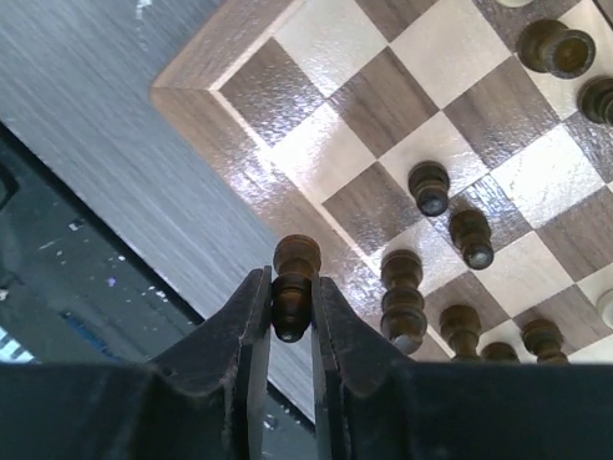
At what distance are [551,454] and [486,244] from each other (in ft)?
0.50

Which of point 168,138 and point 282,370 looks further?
point 282,370

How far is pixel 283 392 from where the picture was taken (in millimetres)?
282

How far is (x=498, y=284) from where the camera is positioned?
8.06 inches

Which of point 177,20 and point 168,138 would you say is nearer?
point 177,20

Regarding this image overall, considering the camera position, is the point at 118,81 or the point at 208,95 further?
the point at 118,81

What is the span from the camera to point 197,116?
0.640 ft

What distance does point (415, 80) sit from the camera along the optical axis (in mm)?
175

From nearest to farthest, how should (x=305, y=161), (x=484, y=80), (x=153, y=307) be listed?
(x=484, y=80) → (x=305, y=161) → (x=153, y=307)

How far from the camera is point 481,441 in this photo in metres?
0.03

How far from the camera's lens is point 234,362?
7.9 cm

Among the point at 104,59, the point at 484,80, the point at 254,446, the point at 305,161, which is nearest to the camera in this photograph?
the point at 254,446

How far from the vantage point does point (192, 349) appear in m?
0.09

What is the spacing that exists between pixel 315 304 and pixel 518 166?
112mm

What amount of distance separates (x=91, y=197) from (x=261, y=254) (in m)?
0.09

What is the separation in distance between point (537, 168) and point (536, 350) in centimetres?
7.5

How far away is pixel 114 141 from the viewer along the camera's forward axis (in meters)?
0.23

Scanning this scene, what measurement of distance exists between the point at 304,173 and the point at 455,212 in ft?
0.20

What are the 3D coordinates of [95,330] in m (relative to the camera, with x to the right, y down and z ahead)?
(-0.123, 0.059, 0.282)

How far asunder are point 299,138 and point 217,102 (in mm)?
35

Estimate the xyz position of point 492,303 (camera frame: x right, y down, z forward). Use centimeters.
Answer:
(7.9, 3.1, 20.9)

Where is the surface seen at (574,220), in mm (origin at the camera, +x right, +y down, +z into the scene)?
(103, -4, 188)

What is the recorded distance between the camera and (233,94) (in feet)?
0.62
